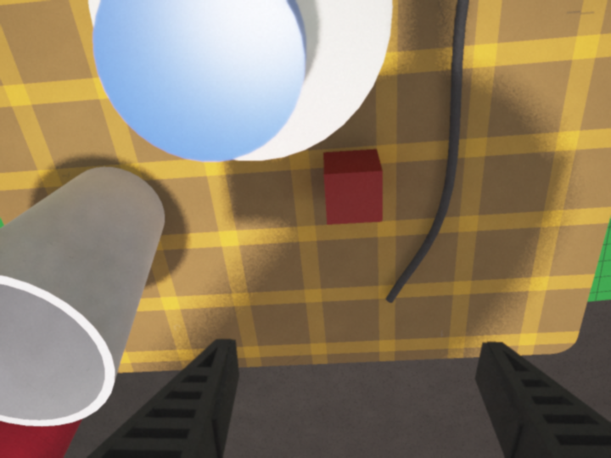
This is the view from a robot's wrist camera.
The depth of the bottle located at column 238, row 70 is 6.9 centimeters.
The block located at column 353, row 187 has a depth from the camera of 20.3 centimeters.
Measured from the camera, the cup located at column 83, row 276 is 15.7 centimeters away.
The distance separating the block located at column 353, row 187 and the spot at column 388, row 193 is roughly 3.4 centimeters.
